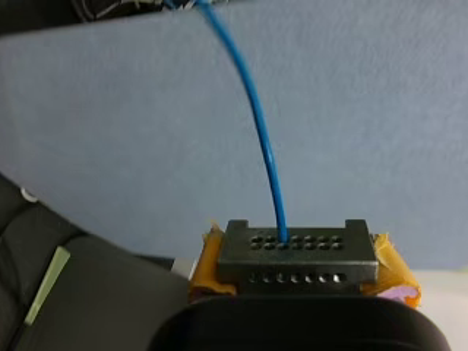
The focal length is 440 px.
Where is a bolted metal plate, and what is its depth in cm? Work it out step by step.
Location: (322, 263)
Edges: (220, 256), (375, 256)
Apparent span = 375 - 220 = 155 px
Real span ≈ 3.9 cm
Depth = focal length · real span / apparent span = 440 · 3.9 / 155 = 11.1 cm
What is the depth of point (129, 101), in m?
0.465
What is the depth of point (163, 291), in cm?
90.6
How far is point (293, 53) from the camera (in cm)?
39.6
